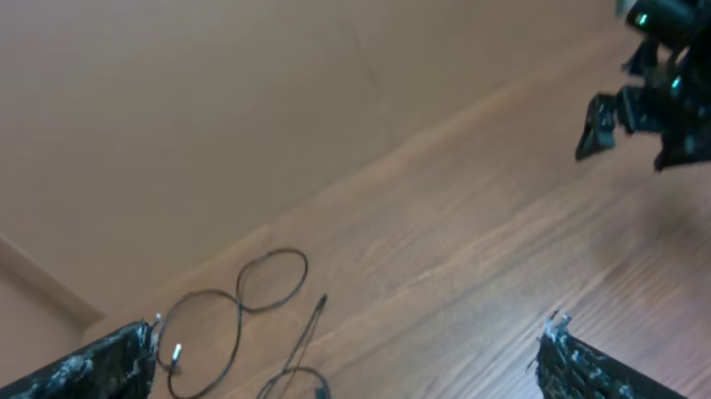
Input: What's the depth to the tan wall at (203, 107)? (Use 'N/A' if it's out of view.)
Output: Measured from the camera, the tan wall at (203, 107) is 78.5 cm away.
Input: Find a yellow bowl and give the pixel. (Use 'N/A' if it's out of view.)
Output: N/A
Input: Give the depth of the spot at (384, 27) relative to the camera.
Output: Judging by eye, the spot at (384, 27) is 83.9 cm from the camera.
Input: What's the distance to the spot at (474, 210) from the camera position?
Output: Looking through the camera, the spot at (474, 210) is about 74.3 cm away.
